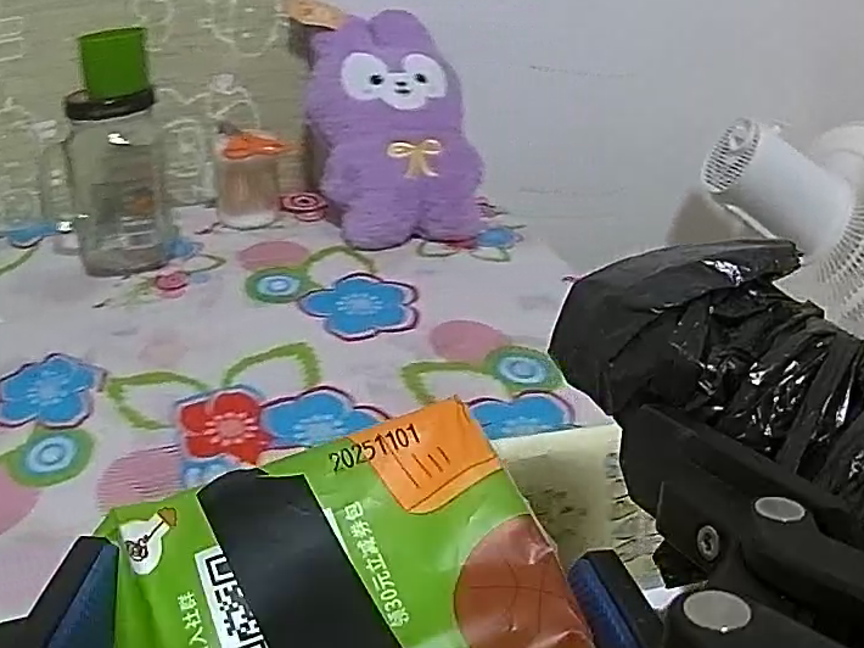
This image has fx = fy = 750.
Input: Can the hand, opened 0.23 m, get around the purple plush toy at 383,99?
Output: yes
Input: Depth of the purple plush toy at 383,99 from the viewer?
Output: It's roughly 59.2 cm from the lens.
